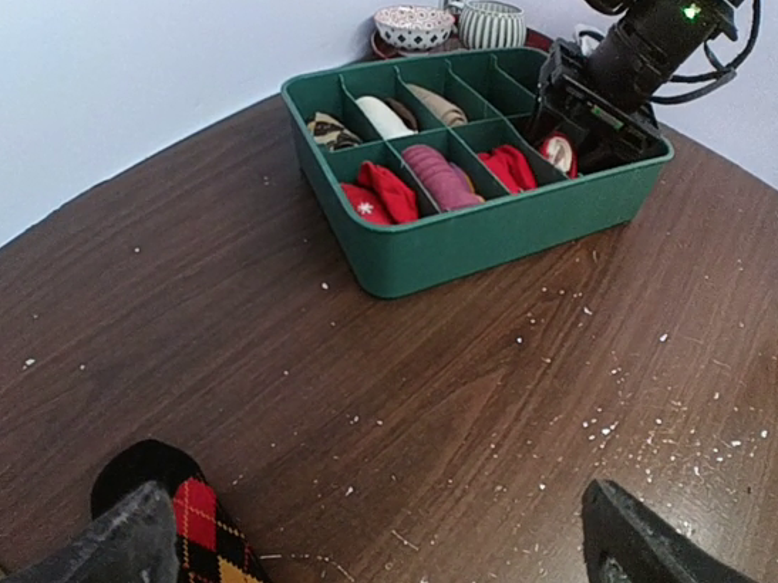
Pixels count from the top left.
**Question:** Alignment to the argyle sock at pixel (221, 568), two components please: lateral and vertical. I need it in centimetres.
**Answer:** left by 9, then down by 15

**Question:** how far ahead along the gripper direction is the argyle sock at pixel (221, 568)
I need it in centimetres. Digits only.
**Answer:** 7

